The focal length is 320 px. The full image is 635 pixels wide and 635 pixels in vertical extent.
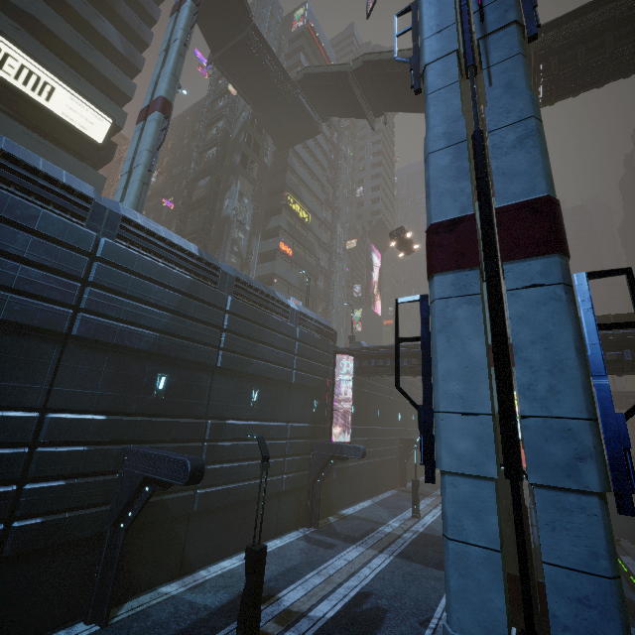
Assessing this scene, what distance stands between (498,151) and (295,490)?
766 inches

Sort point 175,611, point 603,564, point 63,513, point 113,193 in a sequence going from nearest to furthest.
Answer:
1. point 603,564
2. point 63,513
3. point 175,611
4. point 113,193

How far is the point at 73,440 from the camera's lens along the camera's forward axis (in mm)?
9852

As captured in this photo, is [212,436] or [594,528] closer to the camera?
[594,528]

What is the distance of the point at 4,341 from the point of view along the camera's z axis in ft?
29.2

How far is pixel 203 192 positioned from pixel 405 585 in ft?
125

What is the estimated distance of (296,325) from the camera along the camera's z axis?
70.0 ft

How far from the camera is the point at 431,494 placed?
3112 cm

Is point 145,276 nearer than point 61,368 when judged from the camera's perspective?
No

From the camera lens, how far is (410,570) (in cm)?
1463

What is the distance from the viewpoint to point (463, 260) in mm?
5797

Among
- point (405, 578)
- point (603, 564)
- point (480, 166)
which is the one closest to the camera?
point (603, 564)

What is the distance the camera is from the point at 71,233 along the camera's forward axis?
34.0 ft

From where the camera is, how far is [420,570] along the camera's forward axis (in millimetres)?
14703

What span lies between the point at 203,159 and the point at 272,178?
840 centimetres

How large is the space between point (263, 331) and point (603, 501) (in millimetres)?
15370

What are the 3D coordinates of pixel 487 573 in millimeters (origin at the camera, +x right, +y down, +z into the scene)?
(2368, 3569, 4418)

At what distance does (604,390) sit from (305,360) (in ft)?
56.9

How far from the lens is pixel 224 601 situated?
11148 mm

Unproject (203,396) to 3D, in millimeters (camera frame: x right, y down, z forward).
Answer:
(-5118, 3554, 14305)

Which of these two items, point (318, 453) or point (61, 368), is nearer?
point (61, 368)

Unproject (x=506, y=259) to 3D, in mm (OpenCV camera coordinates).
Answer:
(3223, -990, 5414)

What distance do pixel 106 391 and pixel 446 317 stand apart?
11.2 meters
